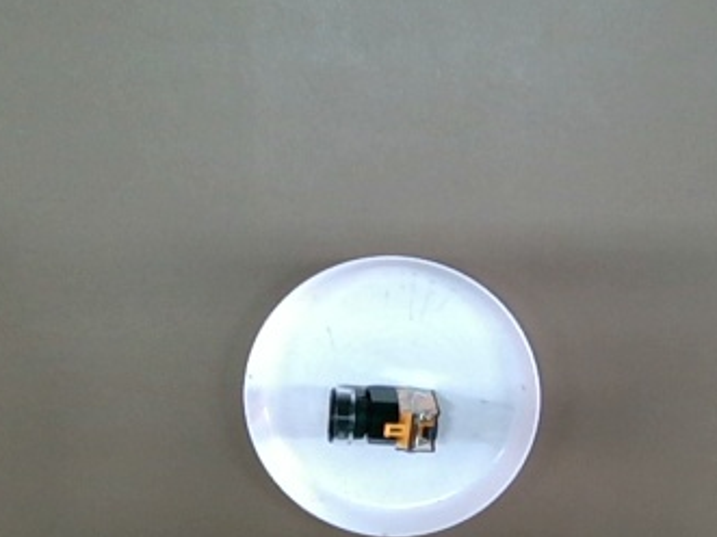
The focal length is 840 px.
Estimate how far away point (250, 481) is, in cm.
55.7
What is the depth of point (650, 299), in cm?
52.8
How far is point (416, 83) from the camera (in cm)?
48.9
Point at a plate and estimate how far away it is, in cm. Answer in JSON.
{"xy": [375, 319], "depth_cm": 52.7}
